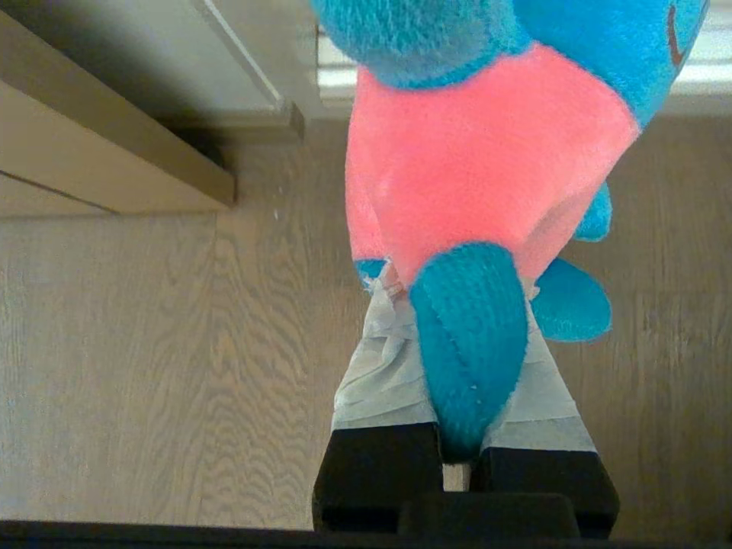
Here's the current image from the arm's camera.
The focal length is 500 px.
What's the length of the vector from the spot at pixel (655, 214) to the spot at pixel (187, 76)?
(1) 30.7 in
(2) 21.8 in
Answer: 2
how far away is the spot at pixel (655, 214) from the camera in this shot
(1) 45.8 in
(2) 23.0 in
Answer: 2
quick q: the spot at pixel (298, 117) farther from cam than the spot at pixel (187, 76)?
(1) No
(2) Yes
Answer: 2
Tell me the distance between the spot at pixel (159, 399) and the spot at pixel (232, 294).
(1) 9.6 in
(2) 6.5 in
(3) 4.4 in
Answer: 2
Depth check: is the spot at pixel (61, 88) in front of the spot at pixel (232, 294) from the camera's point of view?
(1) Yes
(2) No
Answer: 1
